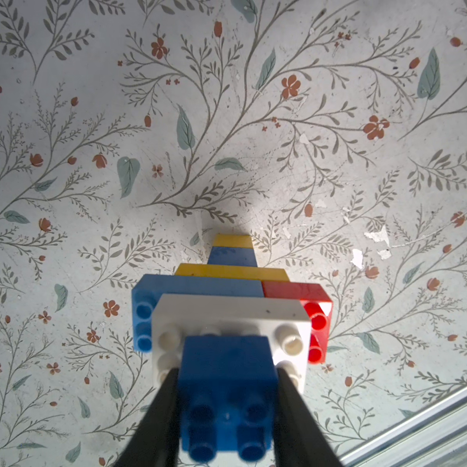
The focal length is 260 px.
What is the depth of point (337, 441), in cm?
27.8
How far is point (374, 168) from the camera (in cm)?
21.8
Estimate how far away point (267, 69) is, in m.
0.205
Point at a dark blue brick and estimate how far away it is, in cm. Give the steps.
Position in the image: (227, 383)
Endpoints: (178, 399), (276, 399)
Size in pixels = 276 − 178 = 98 px
Physical size ≈ 3.0 cm
Depth = focal length × physical size / size in pixels = 260 × 3.0 / 98 = 8.0 cm
